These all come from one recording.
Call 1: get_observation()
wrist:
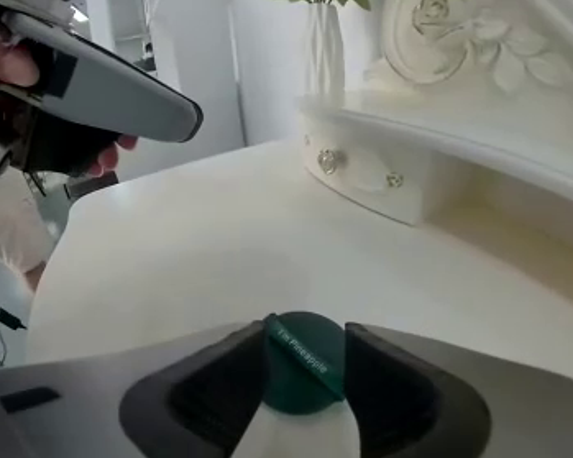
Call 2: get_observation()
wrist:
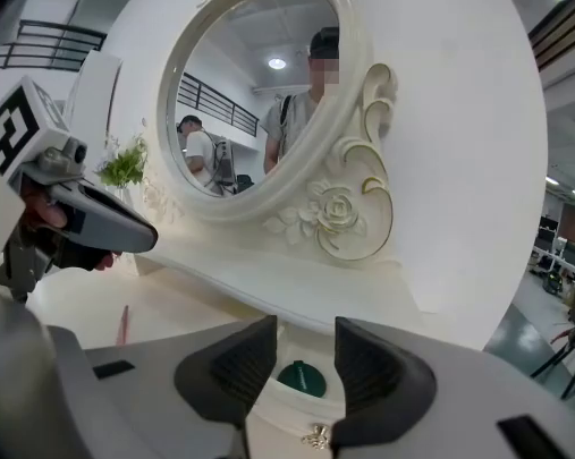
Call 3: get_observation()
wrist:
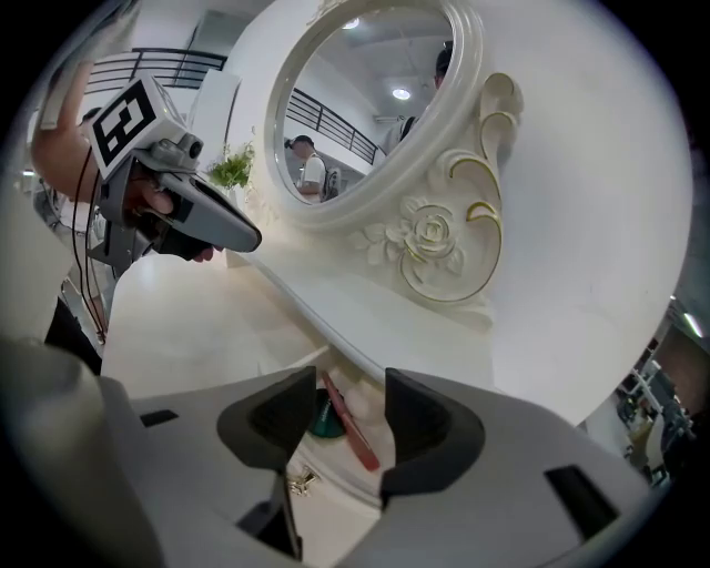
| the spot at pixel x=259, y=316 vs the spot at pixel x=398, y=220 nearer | the spot at pixel x=398, y=220 |
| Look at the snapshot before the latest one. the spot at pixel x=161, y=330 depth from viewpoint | 22 centimetres |
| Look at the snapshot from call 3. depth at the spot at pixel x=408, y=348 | 15 centimetres |
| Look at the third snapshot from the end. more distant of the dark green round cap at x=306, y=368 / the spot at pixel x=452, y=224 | the spot at pixel x=452, y=224 |
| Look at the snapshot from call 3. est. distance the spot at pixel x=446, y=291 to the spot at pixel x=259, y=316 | 30 centimetres |
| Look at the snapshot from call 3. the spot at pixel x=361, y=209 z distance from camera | 23 centimetres |
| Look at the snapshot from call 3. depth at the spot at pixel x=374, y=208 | 22 centimetres |
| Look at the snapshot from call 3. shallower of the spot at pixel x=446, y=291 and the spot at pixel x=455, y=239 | the spot at pixel x=455, y=239 |
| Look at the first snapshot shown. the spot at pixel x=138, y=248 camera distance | 21 centimetres |
